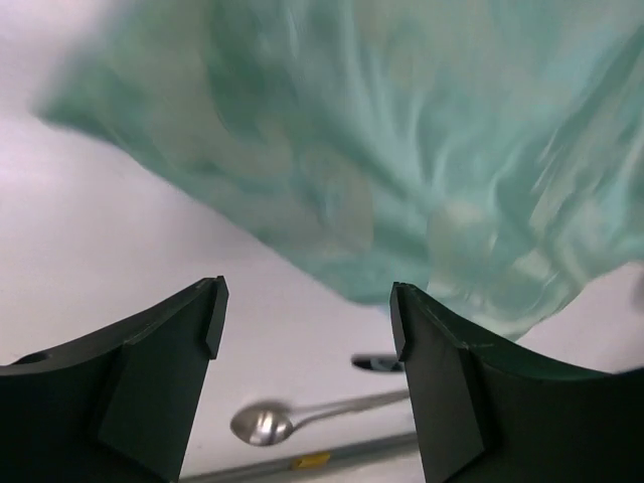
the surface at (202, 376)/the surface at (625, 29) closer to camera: the surface at (202, 376)
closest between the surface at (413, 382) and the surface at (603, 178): the surface at (413, 382)
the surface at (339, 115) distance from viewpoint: 186 mm
